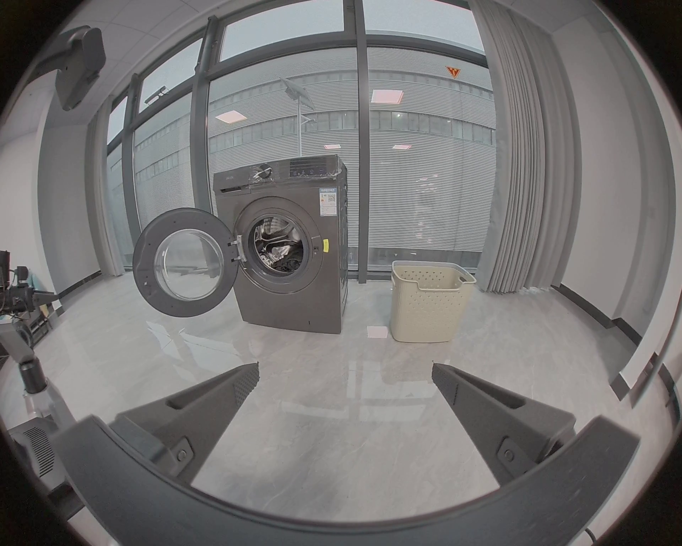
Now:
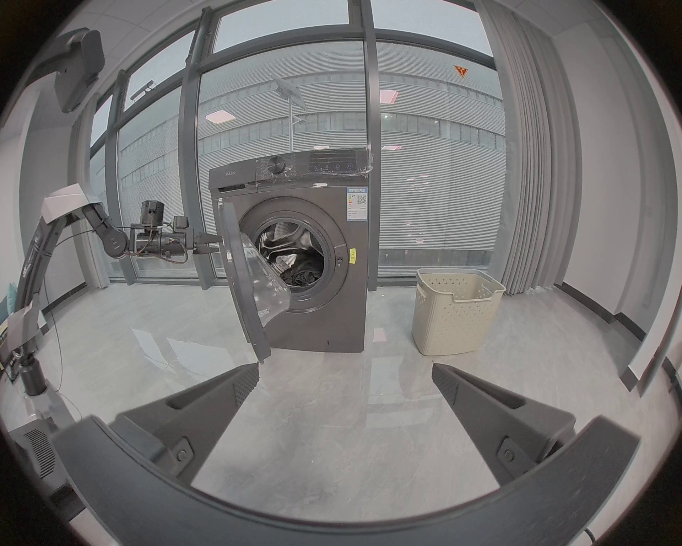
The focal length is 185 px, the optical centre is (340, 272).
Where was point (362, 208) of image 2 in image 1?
[332, 205]
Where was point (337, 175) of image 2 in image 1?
[311, 178]
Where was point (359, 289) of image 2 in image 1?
[333, 275]
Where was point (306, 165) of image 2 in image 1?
[287, 171]
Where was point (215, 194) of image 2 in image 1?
[218, 194]
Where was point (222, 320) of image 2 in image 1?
[224, 303]
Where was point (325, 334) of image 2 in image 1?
[306, 315]
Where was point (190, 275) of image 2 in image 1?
[199, 264]
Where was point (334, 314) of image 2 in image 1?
[313, 296]
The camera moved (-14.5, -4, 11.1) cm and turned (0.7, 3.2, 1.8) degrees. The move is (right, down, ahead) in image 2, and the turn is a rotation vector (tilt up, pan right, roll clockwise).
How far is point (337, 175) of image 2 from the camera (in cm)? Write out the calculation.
Match in image 1: (311, 178)
Lens distortion: too large to triangulate
Depth ≈ 53.0 cm
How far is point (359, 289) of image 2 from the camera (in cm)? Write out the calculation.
Match in image 1: (333, 275)
Lens distortion: small
With the camera's turn undone = (333, 275) rotated by (-0.7, -3.2, -1.8) degrees = (323, 278)
Disparity in x = 323 - 359 = -36 px
Pixels from centre = 323 - 340 = -17 px
Depth = (focal length * move right - pixels from centre * move ahead) / disparity = (185 * (-14.5) - (-17) * 11.1) / (-36) = (-2682.5 - (-188.7)) / (-36) = -2493.8 / (-36) = 69.3 cm
